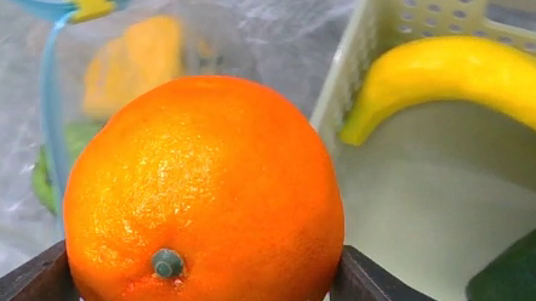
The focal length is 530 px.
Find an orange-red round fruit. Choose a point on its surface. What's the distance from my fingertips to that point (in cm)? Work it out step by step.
Where the fingertips would meet: pixel (208, 255), depth ≈ 14.9 cm
Orange-red round fruit: pixel (203, 210), depth ≈ 11.3 cm
Ahead = object depth − fingertip depth = 11.3 − 14.9 = -3.6 cm
Right of the fingertips ≈ 0.0 cm
Down from the fingertips ≈ -1.4 cm
Straight-line distance = √(ahead² + right² + down²) = √((-3.6)² + 0.0² + (-1.4)²) = 3.9 cm
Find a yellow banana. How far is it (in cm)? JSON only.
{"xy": [449, 67], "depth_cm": 28.6}
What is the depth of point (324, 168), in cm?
12.5
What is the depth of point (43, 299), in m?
0.12
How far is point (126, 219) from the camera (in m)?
0.12
